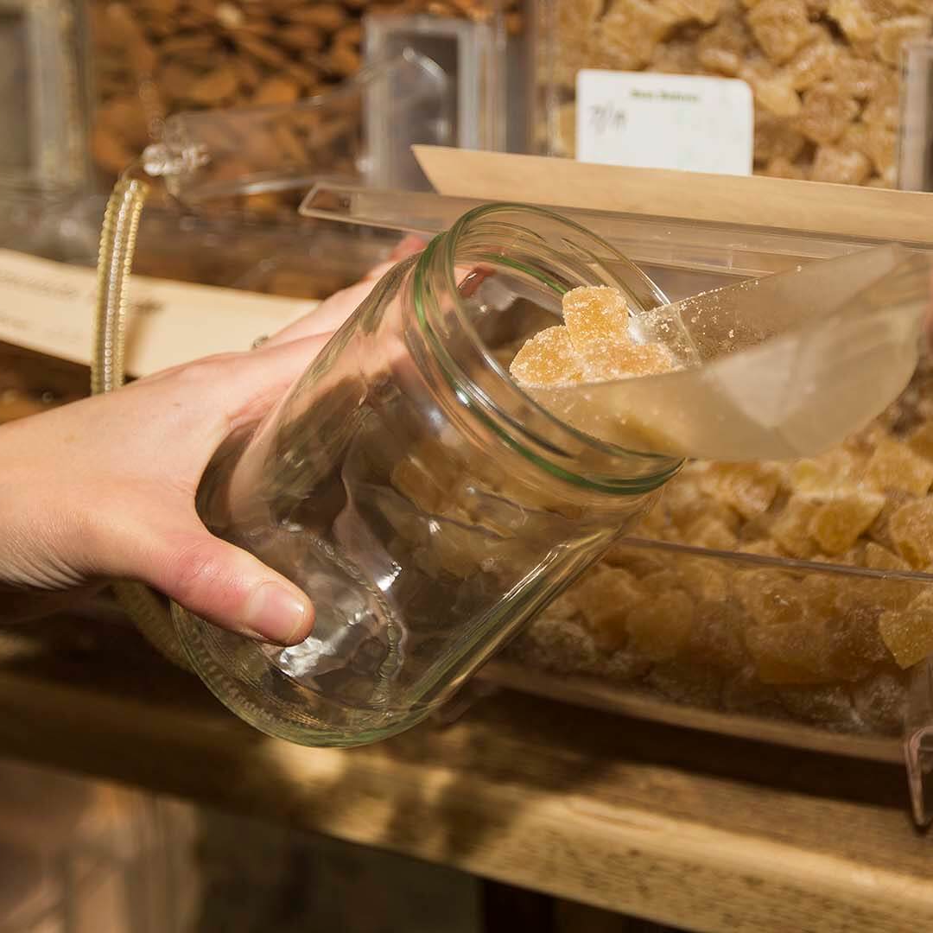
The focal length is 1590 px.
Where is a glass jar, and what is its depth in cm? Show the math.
Pixel: (420, 486)
Endpoints: (276, 733), (568, 225)
Size in pixels = sqrt((568 - 276)^2 + (733 - 225)^2) = 586 px
Actual size ≈ 17.7 cm
Distance from the camera = focal length * actual size / size in pixels = 1590 * 17.7 / 586 = 48.0 cm
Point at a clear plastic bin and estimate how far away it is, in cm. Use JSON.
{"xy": [787, 557], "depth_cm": 53.9}
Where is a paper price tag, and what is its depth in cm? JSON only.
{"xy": [72, 312], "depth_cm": 71.1}
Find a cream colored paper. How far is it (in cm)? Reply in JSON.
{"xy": [714, 197], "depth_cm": 53.9}
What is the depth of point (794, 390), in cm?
36.6
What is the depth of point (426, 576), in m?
0.477
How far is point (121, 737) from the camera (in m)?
0.652
